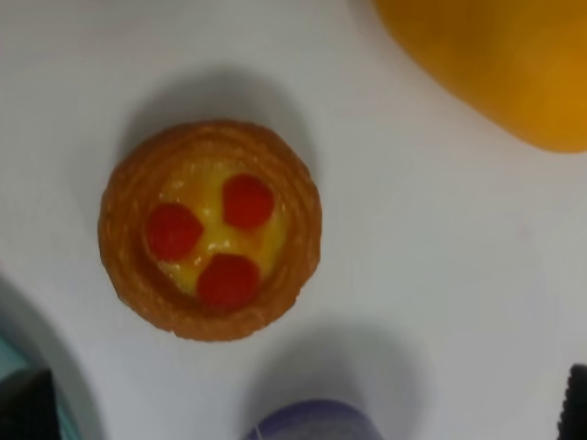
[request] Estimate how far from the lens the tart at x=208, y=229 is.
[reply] I'd estimate 217 millimeters.
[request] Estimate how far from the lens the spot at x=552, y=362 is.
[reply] I'd estimate 287 millimeters.
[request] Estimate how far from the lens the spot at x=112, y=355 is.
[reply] I'd estimate 237 millimeters.
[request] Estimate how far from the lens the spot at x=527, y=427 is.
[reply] I'd estimate 289 millimeters.
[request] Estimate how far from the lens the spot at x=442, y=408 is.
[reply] I'd estimate 277 millimeters.
